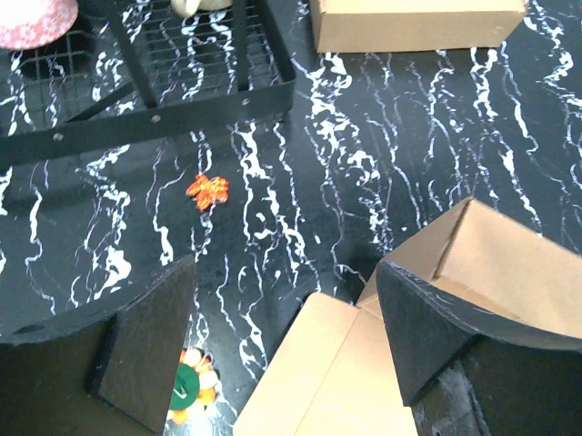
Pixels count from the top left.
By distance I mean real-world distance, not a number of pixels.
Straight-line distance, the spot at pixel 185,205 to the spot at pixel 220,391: 8 inches.
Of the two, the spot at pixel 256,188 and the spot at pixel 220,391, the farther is the spot at pixel 256,188.
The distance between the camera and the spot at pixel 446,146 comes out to 17 inches.
